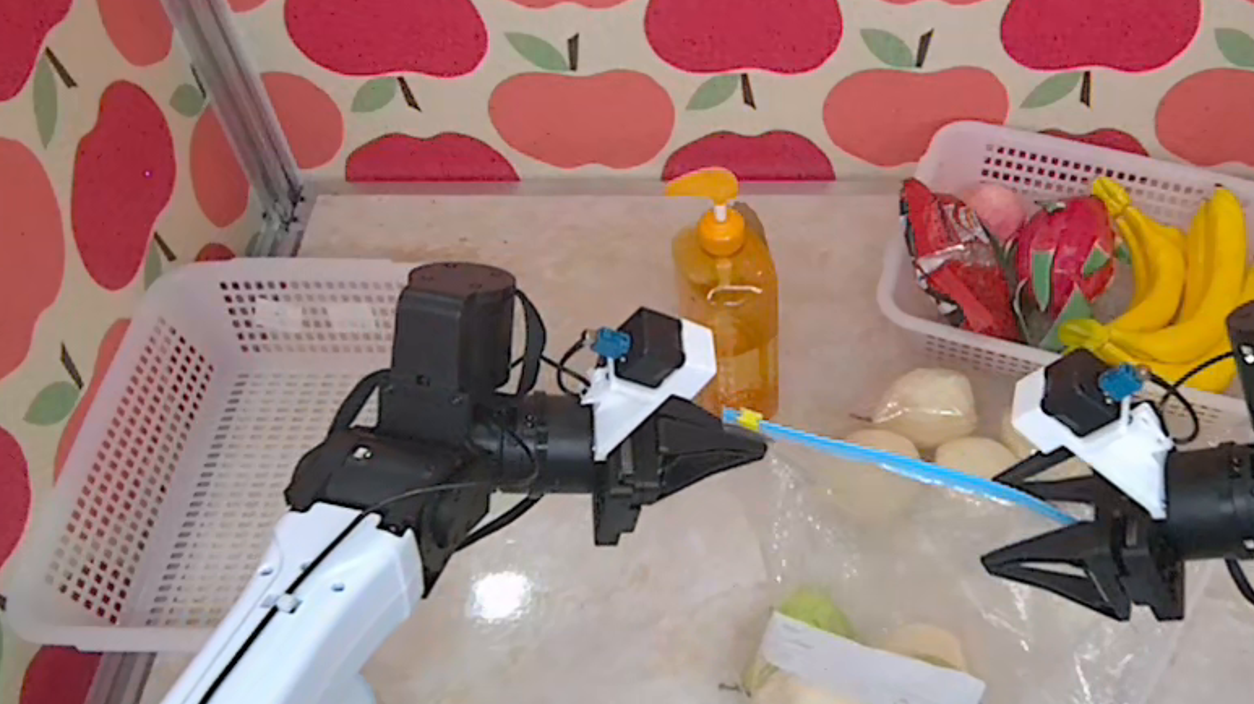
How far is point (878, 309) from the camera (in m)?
1.01
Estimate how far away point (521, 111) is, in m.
1.20
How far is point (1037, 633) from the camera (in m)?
0.87
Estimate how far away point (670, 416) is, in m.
0.68
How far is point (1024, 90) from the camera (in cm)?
119.1
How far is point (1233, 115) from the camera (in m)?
1.21
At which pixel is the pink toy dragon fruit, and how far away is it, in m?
(1071, 265), 1.066 m
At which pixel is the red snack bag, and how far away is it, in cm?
(951, 253), 101.6 cm
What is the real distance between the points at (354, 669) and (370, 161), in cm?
81.9
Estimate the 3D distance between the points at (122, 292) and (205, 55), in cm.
25.3
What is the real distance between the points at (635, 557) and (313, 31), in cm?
58.4
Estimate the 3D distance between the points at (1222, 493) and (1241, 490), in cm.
0.9
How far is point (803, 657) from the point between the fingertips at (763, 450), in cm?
13.6
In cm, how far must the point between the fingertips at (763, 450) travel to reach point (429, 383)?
20.4
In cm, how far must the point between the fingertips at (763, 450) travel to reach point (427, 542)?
21.7
